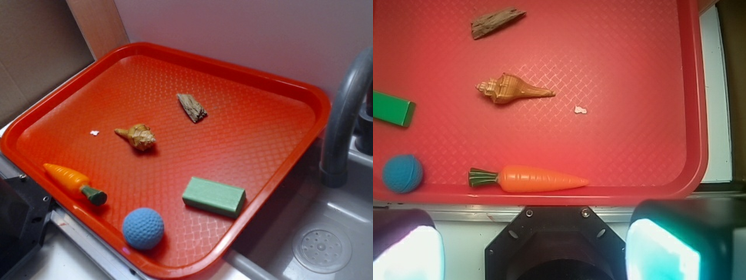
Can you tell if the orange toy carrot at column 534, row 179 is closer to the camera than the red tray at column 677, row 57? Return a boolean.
true
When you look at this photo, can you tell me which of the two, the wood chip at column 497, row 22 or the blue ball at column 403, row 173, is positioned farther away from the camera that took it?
the wood chip
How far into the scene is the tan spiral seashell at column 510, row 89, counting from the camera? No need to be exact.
265 mm
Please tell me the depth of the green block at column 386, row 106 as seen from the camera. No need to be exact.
255 mm
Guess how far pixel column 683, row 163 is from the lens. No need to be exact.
304 mm
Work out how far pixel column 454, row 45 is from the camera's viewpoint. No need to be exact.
281 mm
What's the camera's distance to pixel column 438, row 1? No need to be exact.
282 mm
